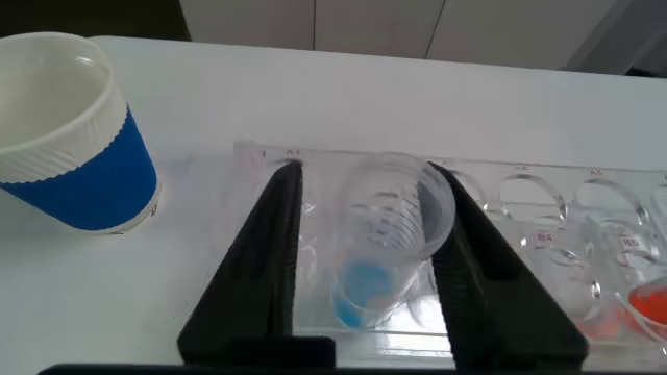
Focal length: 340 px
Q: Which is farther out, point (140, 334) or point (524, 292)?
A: point (140, 334)
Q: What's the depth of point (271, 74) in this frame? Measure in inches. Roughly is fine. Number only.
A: 11
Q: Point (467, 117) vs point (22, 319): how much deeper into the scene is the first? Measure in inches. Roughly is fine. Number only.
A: 4
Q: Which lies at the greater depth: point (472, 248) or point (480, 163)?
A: point (480, 163)
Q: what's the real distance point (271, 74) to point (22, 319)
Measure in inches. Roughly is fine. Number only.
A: 9
